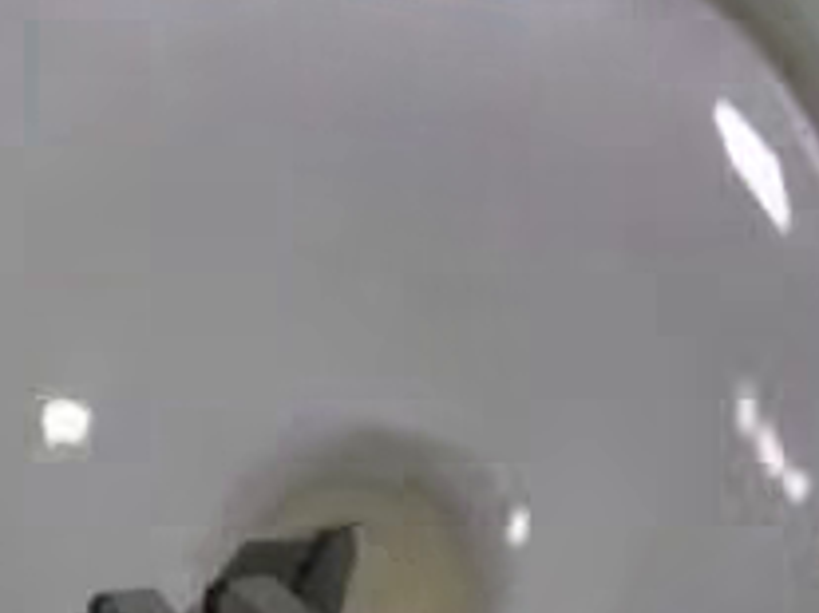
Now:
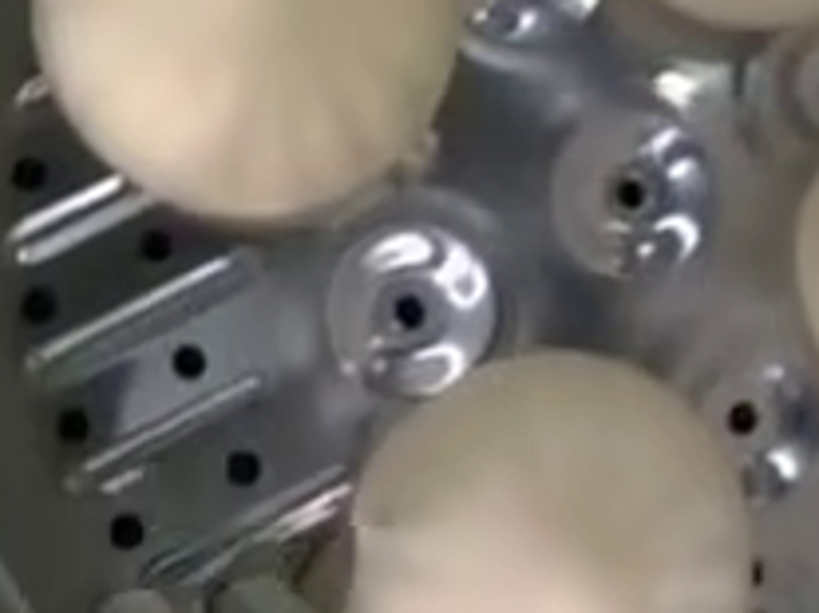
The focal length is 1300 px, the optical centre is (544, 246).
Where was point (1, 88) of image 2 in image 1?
out of view
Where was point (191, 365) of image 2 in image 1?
out of view
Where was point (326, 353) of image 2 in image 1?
out of view
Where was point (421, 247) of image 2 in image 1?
out of view
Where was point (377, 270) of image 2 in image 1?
out of view
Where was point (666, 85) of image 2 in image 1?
out of view
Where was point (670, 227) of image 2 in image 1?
out of view
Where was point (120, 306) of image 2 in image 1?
out of view
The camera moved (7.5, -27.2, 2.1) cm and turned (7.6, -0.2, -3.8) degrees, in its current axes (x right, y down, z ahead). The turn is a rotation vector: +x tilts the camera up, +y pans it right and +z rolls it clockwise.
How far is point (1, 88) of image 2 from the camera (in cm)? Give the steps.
In image 1: out of view, so can't triangulate
Estimated depth ≈ 24.4 cm
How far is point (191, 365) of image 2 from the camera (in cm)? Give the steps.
In image 1: out of view, so can't triangulate
Estimated depth ≈ 25.3 cm
